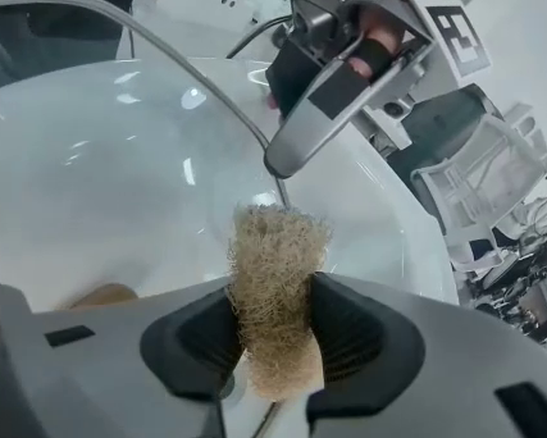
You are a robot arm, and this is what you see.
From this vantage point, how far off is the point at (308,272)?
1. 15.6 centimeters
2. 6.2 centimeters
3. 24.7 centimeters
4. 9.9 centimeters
4. 9.9 centimeters
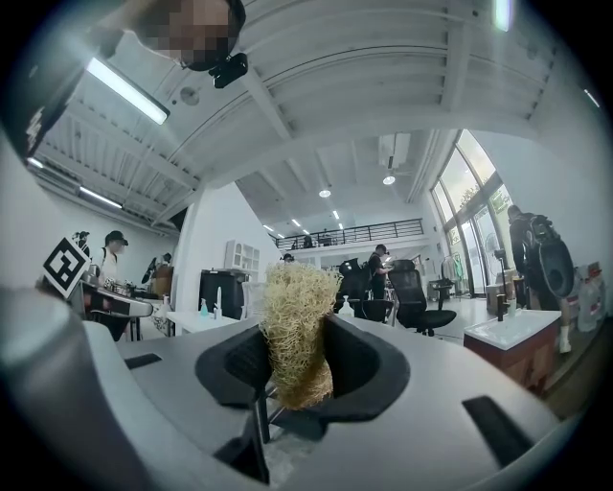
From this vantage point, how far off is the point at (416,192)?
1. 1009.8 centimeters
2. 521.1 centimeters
2. 521.1 centimeters
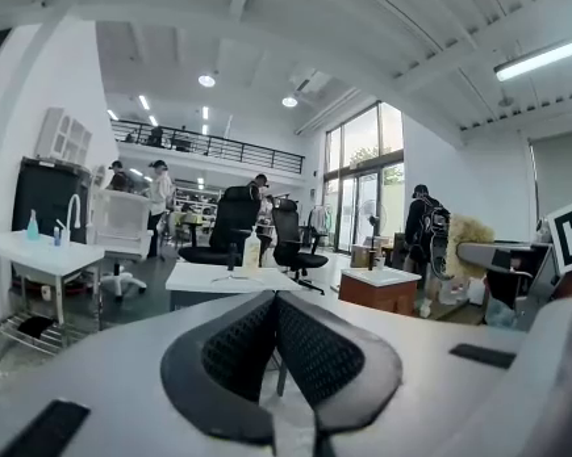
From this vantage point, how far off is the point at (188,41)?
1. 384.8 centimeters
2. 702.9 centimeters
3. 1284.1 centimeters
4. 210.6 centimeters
1. 384.8 centimeters
